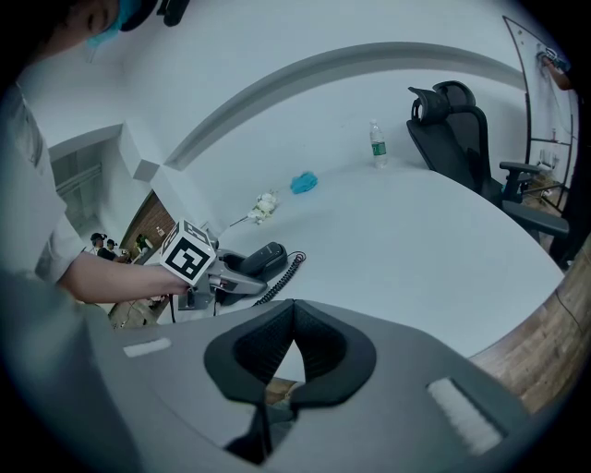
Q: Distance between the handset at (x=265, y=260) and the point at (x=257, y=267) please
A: 2.3 cm
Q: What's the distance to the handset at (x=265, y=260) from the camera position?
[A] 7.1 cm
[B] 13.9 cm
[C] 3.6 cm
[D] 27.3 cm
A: D
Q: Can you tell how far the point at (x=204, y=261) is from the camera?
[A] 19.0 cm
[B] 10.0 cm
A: A
